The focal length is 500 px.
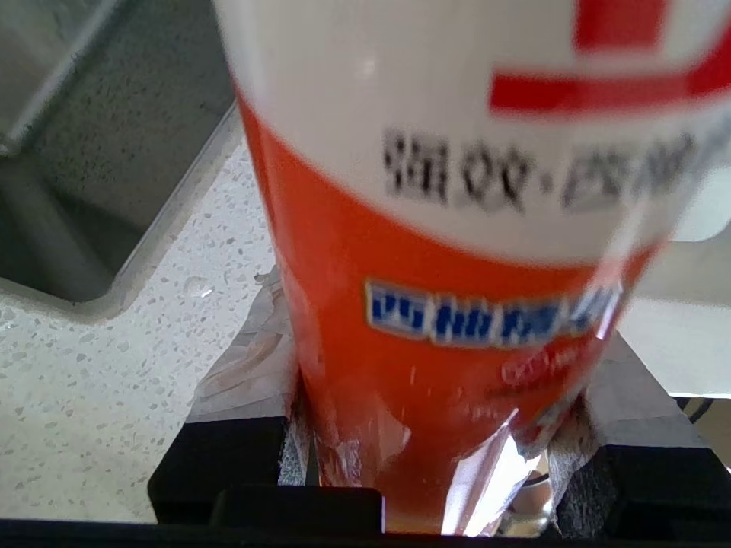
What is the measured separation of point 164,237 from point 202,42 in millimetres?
236

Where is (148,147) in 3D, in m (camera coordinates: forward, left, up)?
(0.387, 0.169, 0.099)

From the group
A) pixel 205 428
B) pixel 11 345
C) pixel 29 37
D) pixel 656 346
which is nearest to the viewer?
pixel 205 428

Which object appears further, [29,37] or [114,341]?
[29,37]

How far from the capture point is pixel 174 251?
230mm

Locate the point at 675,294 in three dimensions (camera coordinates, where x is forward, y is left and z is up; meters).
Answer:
(0.234, -0.149, -0.010)

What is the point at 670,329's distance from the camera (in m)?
0.253

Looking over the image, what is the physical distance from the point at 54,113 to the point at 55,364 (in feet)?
0.748

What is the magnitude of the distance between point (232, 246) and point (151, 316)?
0.165 feet

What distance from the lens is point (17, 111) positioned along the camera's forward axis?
1.124 ft

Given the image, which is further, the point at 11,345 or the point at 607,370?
the point at 11,345

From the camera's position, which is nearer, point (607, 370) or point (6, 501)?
point (607, 370)

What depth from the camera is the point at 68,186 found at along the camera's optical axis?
359 millimetres

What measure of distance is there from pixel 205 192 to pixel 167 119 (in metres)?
0.197

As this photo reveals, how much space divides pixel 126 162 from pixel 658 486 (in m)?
0.399

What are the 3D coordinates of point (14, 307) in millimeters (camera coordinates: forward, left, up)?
(192, 136, -13)

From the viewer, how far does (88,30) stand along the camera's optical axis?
0.352 meters

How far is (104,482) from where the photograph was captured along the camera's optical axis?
244 mm

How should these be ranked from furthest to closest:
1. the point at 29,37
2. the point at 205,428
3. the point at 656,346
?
1. the point at 29,37
2. the point at 656,346
3. the point at 205,428

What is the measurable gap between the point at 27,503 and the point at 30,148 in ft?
0.809

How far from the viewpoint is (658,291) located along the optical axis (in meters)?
0.241

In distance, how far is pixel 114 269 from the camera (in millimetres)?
235

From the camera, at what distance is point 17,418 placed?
0.206m
